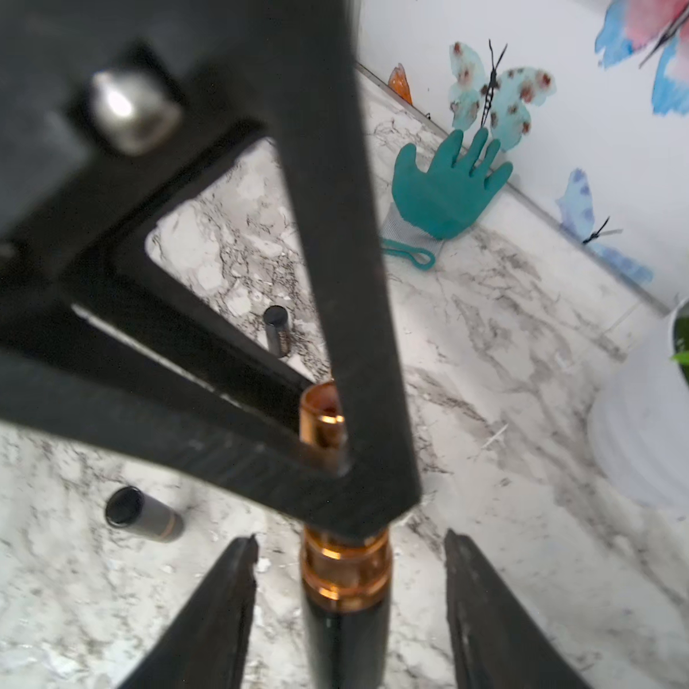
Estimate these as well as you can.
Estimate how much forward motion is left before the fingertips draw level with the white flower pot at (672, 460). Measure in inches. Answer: 4.7 inches.
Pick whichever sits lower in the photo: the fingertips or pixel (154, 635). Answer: Pixel (154, 635).
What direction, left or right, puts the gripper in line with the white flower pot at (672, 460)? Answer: Right.
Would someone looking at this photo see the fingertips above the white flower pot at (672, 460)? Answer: No.
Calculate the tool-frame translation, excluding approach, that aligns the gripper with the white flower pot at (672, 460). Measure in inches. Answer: Right by 7.9 inches, down by 3.0 inches.
